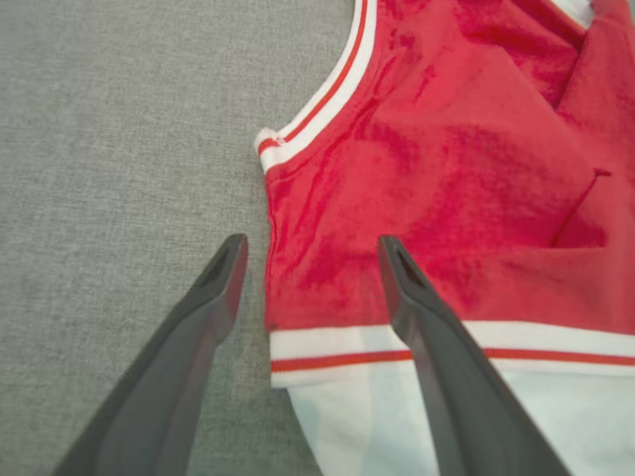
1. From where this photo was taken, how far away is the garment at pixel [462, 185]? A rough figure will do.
14cm.
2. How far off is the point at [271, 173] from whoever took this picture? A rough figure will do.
14cm.
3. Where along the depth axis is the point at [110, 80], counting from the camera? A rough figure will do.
15cm.
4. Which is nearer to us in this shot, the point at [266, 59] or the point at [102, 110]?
The point at [102, 110].
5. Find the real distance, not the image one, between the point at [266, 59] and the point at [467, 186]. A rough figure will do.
12cm.
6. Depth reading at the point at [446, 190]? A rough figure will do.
14cm.
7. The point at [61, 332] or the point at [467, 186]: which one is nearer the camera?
The point at [61, 332].
